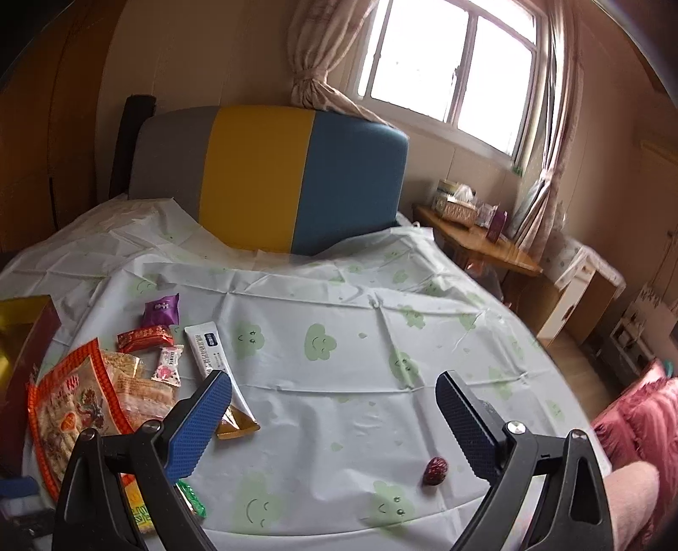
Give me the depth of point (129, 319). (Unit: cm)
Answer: about 29.3 centimetres
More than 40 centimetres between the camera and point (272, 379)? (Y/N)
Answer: N
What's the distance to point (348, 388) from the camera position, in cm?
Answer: about 30.1 centimetres
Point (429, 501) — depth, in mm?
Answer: about 189 millimetres
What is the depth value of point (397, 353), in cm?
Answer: about 36.5 centimetres
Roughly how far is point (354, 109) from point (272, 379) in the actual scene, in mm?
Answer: about 967 millimetres
